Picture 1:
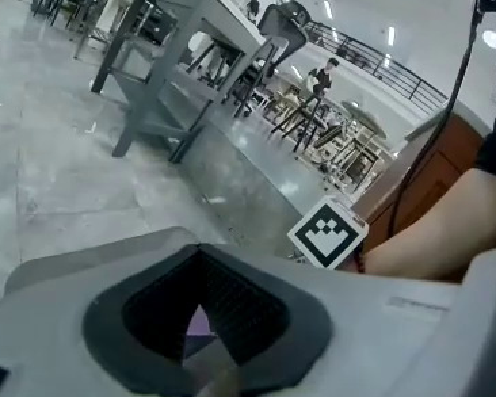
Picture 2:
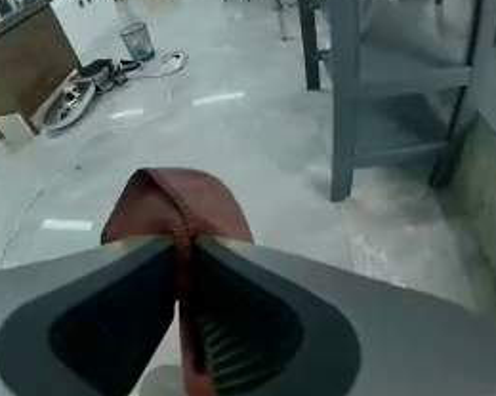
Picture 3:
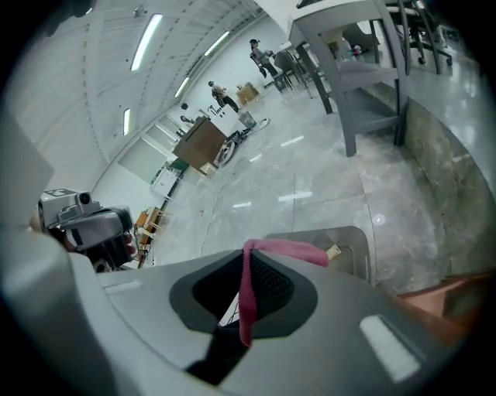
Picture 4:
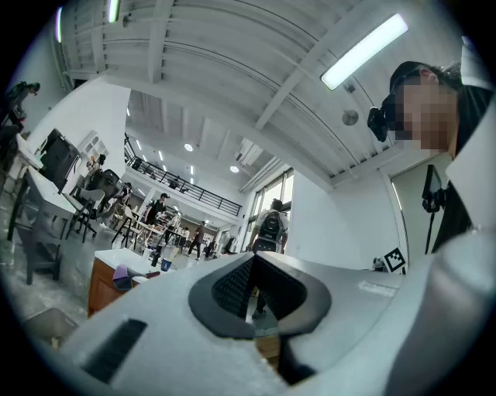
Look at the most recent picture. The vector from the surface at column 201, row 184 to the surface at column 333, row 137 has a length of 715 centimeters.
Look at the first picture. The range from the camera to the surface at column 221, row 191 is 98 centimeters.
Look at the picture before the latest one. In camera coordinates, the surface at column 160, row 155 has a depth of 434 centimeters.
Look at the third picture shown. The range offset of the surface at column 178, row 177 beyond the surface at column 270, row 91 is 133 centimeters.
